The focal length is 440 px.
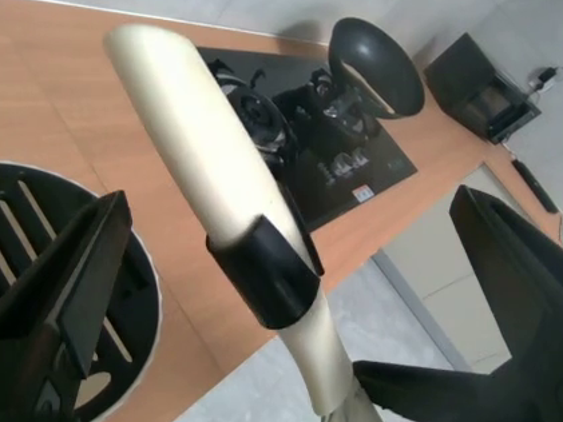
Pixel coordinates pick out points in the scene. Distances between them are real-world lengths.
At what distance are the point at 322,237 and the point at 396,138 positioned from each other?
54.8cm

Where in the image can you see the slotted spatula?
(195,124)

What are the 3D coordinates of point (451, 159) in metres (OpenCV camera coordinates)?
(0.523, -0.158, 1.365)

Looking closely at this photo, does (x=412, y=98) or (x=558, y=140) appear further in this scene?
(x=558, y=140)

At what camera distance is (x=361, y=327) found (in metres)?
1.879

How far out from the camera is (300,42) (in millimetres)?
1114

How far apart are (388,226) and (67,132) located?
24.28 inches

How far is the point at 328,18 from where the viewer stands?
1098 millimetres

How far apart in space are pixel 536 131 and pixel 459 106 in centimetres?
43.9

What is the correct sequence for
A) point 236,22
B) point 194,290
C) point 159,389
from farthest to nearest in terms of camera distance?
point 236,22
point 194,290
point 159,389

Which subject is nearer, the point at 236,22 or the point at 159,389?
the point at 159,389

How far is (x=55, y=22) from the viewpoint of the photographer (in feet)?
1.952

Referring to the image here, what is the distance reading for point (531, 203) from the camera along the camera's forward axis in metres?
1.680

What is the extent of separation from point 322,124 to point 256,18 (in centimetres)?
28.6

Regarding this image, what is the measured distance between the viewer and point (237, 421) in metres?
1.347

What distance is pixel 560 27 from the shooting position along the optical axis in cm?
166.9

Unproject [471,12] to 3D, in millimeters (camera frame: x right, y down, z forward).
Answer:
(701, -736, 1643)

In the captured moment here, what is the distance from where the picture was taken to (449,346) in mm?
2052
